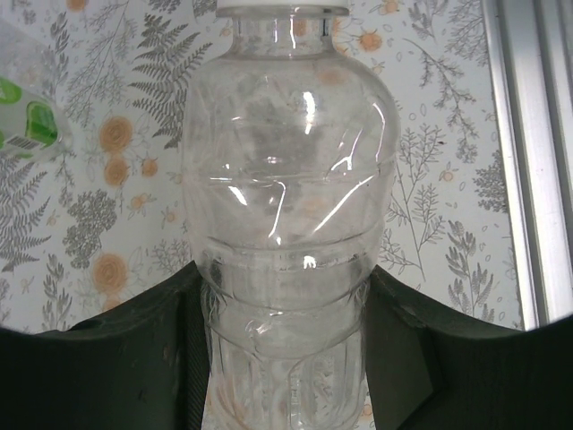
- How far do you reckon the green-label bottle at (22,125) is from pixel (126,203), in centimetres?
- about 11.4 centimetres
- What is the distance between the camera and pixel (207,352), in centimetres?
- about 12.2 centimetres
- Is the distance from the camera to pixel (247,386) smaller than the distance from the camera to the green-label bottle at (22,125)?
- yep
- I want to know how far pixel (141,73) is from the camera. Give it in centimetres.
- about 37.5 centimetres
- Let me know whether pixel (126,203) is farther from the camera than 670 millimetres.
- nope
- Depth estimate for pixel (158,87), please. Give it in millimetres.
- about 370 millimetres
